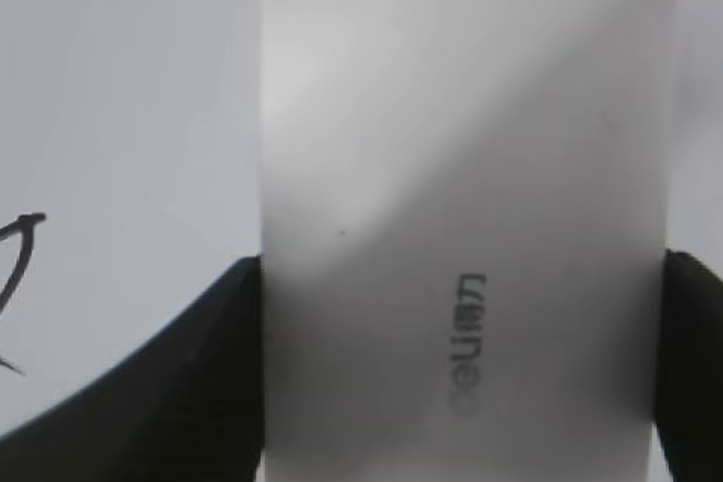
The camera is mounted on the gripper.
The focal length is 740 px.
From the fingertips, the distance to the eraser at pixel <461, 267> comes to 2.0 cm.
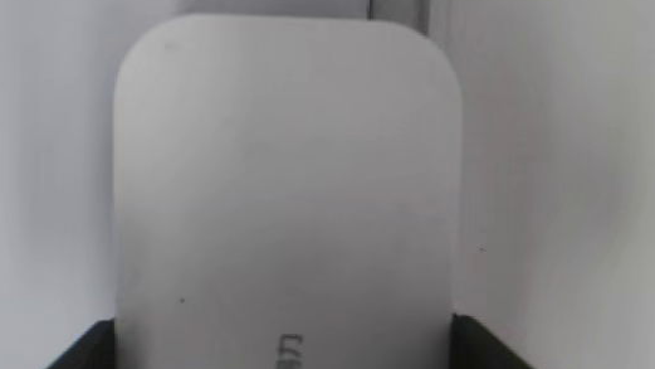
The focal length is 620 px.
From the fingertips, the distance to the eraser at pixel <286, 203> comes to 3.4 cm.
